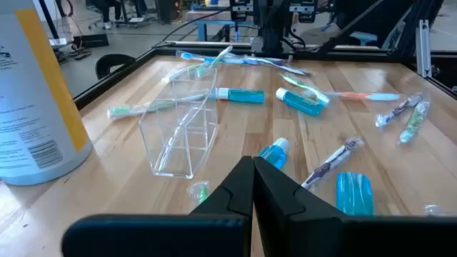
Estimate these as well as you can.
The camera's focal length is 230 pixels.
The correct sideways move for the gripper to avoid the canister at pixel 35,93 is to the right.
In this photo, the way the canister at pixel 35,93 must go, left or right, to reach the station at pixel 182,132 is right.
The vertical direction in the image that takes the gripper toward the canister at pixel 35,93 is up.
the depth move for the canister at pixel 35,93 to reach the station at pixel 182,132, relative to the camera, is farther
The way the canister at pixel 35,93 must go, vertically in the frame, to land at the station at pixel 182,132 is down.
